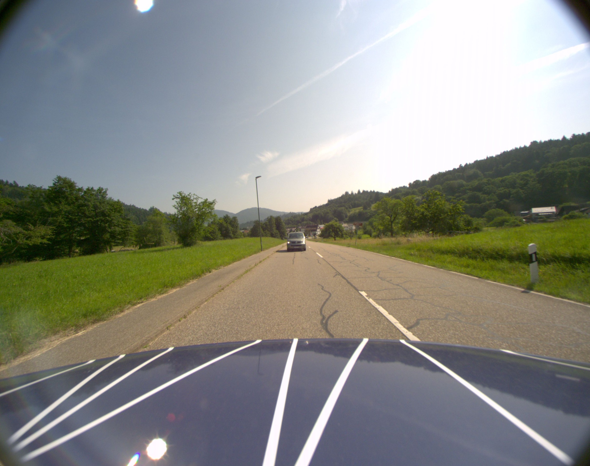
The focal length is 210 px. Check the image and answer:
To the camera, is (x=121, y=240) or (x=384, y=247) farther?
(x=121, y=240)

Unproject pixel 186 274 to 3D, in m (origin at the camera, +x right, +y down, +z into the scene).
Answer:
(-4.43, 1.60, 8.37)

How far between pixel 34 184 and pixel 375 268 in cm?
6379

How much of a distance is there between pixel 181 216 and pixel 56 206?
36611mm

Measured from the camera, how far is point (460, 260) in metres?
9.11

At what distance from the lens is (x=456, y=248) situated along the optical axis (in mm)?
10119

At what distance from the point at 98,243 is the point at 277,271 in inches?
2282

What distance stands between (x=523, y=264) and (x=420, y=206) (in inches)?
1332

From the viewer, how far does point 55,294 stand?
587 centimetres

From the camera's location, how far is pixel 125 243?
156 feet

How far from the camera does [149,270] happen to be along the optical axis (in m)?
9.58

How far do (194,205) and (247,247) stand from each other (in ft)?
24.7

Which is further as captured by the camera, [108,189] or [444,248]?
[108,189]

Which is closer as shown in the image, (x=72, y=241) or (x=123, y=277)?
(x=123, y=277)

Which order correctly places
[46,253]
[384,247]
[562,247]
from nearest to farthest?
[562,247]
[384,247]
[46,253]

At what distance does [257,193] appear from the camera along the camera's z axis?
2111 centimetres

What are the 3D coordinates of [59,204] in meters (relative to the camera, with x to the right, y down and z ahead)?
(-46.38, -6.03, 40.69)

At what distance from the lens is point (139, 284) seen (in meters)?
6.58

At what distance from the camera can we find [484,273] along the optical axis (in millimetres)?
7228

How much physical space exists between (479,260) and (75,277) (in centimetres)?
1678

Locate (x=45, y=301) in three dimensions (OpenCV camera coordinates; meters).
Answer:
(-6.35, 1.66, 5.25)

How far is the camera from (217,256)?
14621 mm

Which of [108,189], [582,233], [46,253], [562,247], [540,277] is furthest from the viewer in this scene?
[108,189]
